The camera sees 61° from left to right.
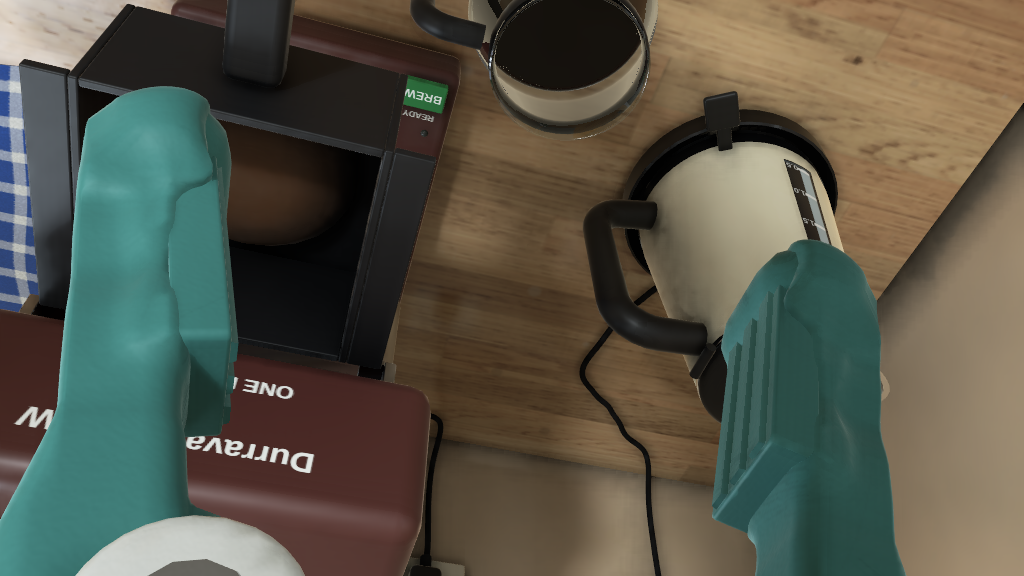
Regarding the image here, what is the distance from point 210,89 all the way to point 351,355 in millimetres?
141

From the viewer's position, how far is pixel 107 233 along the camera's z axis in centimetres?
9.1

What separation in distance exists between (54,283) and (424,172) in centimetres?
17.9

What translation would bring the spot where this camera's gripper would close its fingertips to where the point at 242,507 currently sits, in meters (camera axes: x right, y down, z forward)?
(-0.103, 0.093, 0.214)

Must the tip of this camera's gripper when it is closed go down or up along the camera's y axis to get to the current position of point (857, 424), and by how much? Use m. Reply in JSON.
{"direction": "down", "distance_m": 0.024}

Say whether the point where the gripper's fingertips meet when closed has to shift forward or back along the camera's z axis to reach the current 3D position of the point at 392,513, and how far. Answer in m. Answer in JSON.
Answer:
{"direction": "forward", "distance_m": 0.226}

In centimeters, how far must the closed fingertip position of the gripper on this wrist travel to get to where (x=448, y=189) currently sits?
63.7

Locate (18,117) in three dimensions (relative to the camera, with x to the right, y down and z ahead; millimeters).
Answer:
(-400, -138, 703)

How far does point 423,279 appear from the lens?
0.82 m

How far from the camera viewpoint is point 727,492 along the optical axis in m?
0.10

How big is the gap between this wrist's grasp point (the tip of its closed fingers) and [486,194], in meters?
0.64

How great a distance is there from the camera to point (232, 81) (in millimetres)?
352

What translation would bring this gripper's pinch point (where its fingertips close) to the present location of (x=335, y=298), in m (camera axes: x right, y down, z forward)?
(-0.090, 0.014, 0.327)

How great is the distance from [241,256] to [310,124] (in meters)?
0.13

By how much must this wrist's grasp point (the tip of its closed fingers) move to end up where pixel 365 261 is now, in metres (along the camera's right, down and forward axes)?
(-0.063, -0.003, 0.259)

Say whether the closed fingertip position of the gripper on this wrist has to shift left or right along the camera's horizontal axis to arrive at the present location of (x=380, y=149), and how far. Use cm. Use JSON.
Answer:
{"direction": "left", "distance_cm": 5.1}

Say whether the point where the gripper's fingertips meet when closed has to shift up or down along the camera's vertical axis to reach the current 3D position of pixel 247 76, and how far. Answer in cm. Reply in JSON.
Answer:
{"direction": "up", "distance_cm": 7.7}

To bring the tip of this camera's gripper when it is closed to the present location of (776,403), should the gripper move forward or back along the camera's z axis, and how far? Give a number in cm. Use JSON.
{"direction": "back", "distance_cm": 2.4}

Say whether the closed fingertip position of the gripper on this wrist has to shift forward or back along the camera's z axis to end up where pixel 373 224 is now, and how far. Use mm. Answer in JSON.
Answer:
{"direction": "forward", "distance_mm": 246}

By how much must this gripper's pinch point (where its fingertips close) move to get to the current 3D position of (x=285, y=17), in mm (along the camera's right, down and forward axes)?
(-85, -96, 212)
